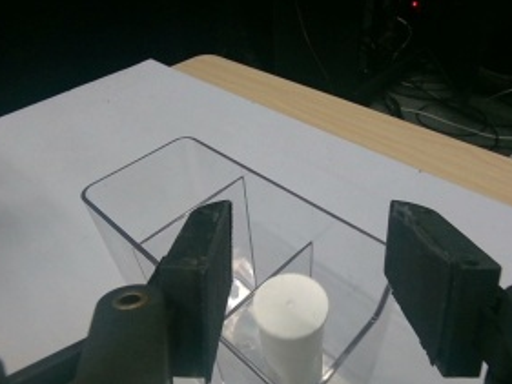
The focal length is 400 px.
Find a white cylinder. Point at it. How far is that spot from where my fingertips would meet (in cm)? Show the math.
Where the fingertips would meet: pixel (305, 231), depth ≈ 11.2 cm
White cylinder: pixel (290, 321), depth ≈ 13.1 cm
Ahead = object depth − fingertip depth = 13.1 − 11.2 = 1.9 cm
Right of the fingertips ≈ -0.3 cm
Down from the fingertips ≈ 3.1 cm
Straight-line distance = √(ahead² + right² + down²) = √(1.9² + (-0.3)² + 3.1²) = 3.6 cm
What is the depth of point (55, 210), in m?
0.317
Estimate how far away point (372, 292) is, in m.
0.154
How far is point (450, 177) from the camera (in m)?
0.355
